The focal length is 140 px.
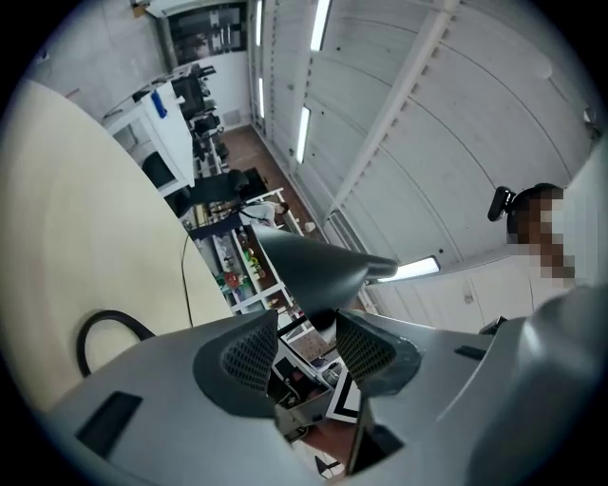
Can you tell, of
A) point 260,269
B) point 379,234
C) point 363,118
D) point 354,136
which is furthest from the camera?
point 260,269

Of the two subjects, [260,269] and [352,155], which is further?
[260,269]

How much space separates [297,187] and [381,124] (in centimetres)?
293.0

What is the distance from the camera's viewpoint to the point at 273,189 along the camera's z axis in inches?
151.81

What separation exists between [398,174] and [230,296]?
128.08 inches

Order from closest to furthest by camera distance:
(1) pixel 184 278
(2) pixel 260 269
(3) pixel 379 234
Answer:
(1) pixel 184 278
(3) pixel 379 234
(2) pixel 260 269

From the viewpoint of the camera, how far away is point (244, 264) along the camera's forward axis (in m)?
2.836

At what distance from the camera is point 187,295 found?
1.159 ft

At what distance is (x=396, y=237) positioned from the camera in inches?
78.81

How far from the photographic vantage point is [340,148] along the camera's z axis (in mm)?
2203

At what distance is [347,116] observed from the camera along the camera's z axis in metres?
1.711

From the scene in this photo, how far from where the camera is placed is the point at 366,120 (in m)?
1.503

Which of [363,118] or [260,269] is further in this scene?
[260,269]

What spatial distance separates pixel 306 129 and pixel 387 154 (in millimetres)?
1464

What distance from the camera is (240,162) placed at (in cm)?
394.7

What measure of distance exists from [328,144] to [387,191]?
1473 millimetres

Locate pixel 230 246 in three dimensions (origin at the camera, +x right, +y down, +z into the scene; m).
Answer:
(-1.634, 0.093, 3.005)

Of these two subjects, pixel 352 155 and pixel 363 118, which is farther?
pixel 352 155

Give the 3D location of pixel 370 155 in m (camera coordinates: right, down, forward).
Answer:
(0.929, -1.218, 1.717)

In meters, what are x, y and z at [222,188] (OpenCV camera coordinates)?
(-0.761, -0.510, 1.205)

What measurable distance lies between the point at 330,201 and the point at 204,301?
3216 millimetres

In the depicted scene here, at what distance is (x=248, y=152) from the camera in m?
4.137

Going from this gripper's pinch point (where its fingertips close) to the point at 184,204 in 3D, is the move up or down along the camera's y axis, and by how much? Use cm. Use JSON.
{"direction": "up", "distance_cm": 37.1}

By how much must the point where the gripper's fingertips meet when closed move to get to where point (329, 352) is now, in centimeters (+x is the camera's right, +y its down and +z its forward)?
(43.5, 185.2, 197.9)

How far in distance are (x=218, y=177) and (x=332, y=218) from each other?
90.64 inches

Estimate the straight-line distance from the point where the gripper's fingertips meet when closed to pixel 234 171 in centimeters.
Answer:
161.2

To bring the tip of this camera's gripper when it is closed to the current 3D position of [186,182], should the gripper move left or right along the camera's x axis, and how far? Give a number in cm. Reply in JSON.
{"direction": "left", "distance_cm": 74.6}
